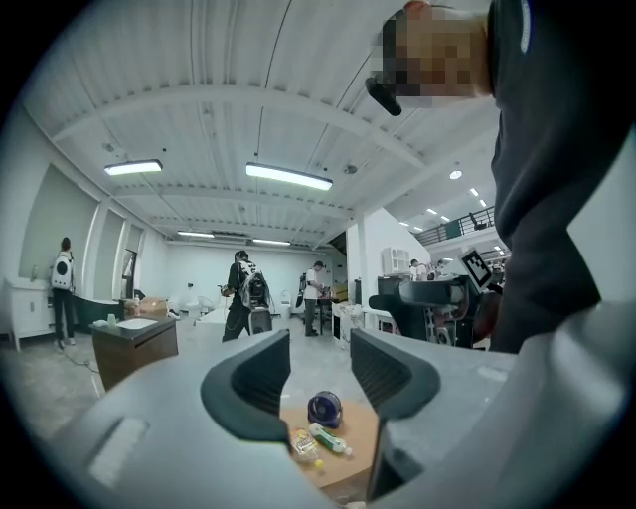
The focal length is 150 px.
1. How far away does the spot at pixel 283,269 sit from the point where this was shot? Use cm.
535.9 cm
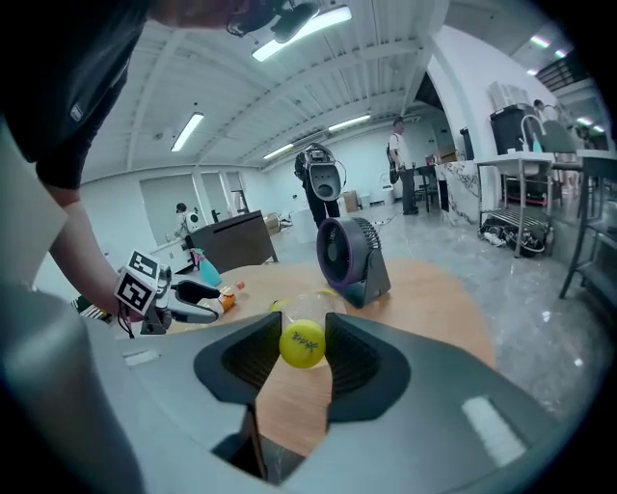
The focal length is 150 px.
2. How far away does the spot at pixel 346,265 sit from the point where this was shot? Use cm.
31.2 cm
